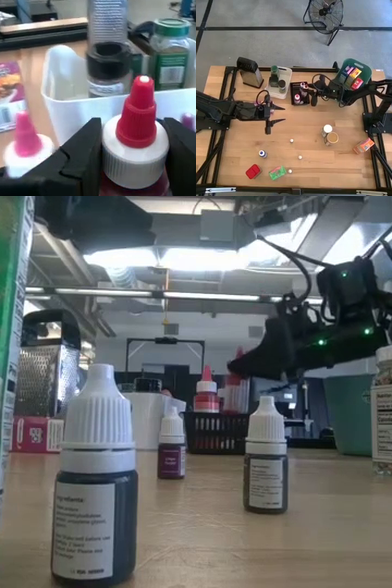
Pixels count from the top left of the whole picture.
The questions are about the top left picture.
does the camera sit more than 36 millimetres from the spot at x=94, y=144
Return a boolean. true
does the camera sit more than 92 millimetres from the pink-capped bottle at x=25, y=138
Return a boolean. true
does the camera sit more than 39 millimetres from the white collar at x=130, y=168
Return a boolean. true
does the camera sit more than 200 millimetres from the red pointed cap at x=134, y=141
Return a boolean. false
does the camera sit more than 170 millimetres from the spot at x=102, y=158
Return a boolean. false
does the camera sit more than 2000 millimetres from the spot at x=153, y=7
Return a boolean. true
